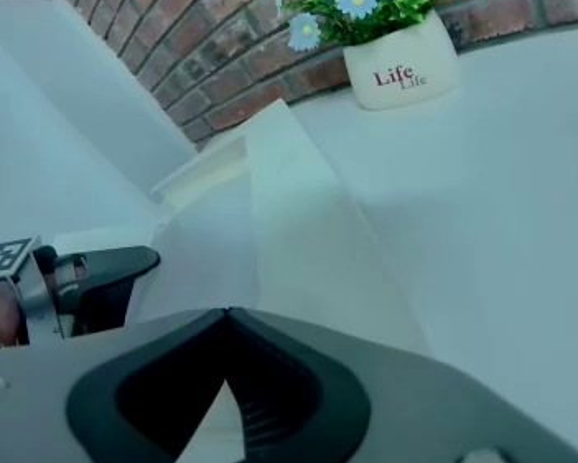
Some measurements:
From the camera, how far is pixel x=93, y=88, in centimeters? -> It's about 38.9 centimeters away.
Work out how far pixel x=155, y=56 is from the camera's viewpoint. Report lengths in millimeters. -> The camera is 382 millimeters from pixel x=155, y=56.
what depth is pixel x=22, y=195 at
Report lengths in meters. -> Pixel x=22, y=195 sits about 0.359 meters away.
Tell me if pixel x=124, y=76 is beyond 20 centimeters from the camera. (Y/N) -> Y
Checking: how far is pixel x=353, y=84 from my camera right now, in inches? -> That's 10.4 inches.
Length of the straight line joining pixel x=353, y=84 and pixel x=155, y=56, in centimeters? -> roughly 40.9 centimeters
